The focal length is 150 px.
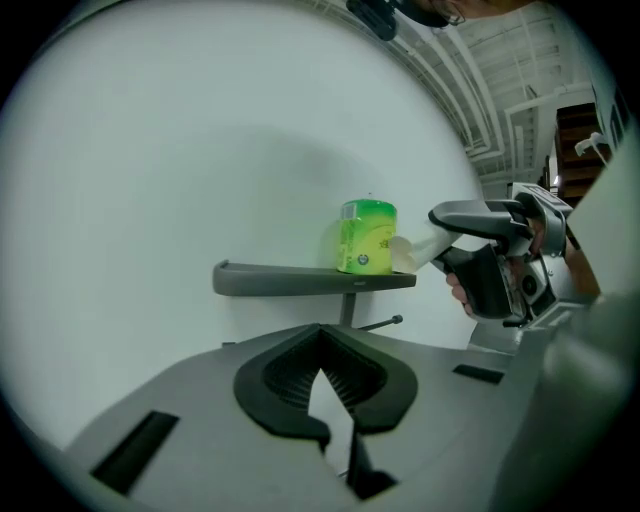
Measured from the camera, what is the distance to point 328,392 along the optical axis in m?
0.26

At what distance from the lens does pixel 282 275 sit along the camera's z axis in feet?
0.42

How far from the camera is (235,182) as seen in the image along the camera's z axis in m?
0.19

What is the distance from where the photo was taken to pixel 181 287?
15.9 centimetres

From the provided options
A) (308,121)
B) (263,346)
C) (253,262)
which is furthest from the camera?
(308,121)

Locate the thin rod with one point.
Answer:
(372, 325)

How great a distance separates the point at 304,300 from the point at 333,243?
10.8 centimetres

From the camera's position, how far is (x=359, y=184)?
11.39 inches

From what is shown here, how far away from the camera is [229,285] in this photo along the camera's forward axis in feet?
0.35

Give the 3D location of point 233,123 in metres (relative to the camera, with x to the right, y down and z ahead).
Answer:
(-0.135, -0.207, 0.178)

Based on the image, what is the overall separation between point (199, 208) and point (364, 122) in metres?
0.41

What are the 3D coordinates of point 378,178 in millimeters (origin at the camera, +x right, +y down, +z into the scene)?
(140, -172, 316)

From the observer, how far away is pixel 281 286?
4.96 inches

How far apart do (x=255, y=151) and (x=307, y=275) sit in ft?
0.68

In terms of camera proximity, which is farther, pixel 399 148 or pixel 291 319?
pixel 399 148

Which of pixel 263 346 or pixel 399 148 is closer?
pixel 263 346

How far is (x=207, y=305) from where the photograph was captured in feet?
0.57

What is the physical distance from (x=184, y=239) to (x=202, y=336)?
139mm
